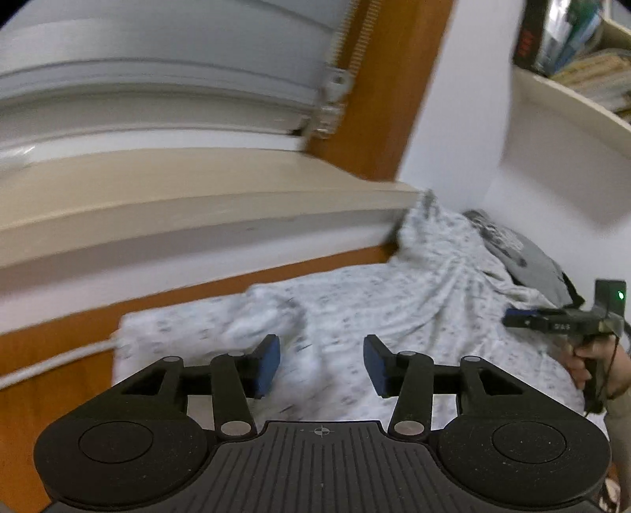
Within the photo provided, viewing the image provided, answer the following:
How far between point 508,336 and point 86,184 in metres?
0.471

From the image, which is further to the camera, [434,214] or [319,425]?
[434,214]

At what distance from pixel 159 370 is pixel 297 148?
35.3 cm

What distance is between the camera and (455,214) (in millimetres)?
466

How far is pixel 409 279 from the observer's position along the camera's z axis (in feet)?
1.176

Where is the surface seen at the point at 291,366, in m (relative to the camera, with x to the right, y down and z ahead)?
(-0.023, 0.076, 0.219)

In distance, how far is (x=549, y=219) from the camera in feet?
2.177

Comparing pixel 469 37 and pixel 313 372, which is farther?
pixel 469 37

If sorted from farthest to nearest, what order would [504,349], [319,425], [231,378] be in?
[504,349] > [231,378] > [319,425]

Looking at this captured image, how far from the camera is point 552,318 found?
0.952 ft

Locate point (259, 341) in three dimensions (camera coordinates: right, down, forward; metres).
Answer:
(-0.050, 0.059, 0.227)

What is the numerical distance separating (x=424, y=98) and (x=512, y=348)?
1.119 feet

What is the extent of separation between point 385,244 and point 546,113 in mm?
689

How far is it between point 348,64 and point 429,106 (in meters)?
0.149

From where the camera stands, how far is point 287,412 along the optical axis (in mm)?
186

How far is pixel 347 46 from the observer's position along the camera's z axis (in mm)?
282

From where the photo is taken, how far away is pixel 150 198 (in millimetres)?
160

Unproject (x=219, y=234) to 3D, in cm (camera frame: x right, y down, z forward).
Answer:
(-9.6, -3.1, 26.4)

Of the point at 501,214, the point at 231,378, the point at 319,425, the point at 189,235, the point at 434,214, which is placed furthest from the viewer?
the point at 501,214

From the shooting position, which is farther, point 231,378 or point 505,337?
point 505,337

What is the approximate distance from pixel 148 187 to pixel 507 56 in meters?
0.714

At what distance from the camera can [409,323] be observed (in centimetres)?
29.8

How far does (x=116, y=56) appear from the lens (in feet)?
0.501
